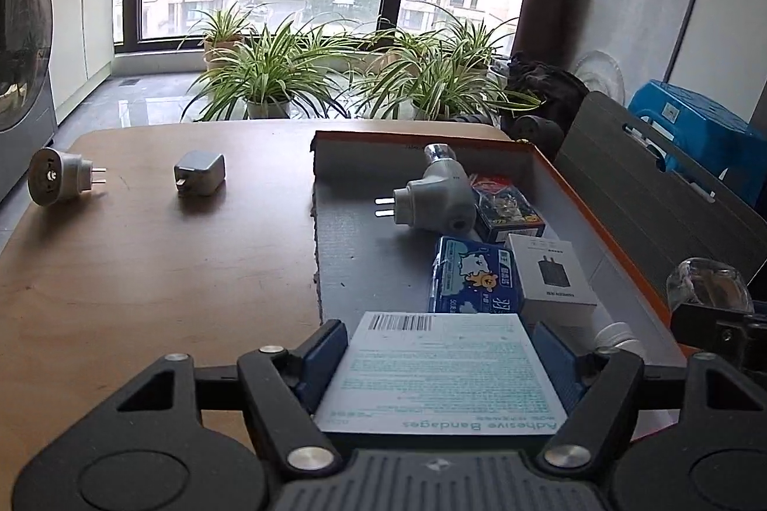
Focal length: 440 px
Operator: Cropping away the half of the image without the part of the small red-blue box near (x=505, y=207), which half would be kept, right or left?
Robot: right
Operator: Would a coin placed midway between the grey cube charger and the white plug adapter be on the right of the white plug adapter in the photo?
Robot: no
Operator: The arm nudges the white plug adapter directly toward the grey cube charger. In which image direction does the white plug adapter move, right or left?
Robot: left
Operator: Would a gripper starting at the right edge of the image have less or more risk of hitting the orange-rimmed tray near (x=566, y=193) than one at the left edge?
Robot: more
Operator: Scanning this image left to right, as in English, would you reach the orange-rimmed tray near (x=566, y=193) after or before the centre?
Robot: after
